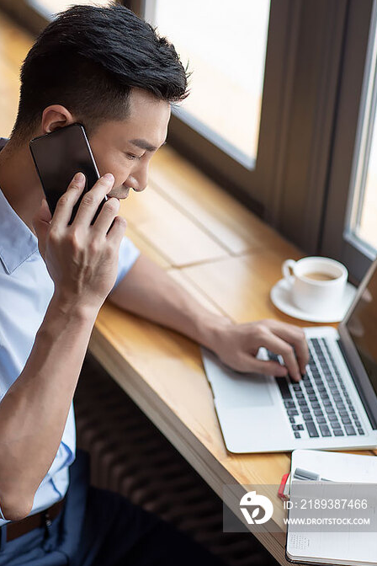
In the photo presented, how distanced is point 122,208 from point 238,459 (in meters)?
0.85

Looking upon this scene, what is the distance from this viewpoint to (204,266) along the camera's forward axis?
1.74 meters

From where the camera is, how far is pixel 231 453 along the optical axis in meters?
1.24

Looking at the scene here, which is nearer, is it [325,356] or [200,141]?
[325,356]

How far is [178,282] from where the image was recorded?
1.66 m

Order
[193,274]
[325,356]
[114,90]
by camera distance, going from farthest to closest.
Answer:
[193,274], [325,356], [114,90]

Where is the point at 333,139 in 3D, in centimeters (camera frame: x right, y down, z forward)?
(30, -29, 169)

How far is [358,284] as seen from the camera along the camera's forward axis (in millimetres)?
1700

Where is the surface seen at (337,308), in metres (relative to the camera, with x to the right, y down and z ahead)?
(0.29, 0.05, 1.59)

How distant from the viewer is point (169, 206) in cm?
195

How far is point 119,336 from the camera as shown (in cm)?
150

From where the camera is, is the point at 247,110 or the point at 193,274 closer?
the point at 193,274

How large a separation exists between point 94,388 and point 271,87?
82cm

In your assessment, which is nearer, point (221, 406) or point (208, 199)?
point (221, 406)

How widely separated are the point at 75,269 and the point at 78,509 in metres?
0.57

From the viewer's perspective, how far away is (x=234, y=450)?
4.06ft

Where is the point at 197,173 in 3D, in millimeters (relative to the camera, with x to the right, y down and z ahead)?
(23, -278, 2107)

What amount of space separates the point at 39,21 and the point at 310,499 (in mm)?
2064

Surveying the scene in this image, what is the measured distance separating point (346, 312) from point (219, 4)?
2.93 ft

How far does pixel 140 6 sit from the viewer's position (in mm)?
2247

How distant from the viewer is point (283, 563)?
111cm

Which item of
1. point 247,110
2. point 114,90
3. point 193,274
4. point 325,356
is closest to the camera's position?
point 114,90

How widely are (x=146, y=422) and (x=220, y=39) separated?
3.15 feet
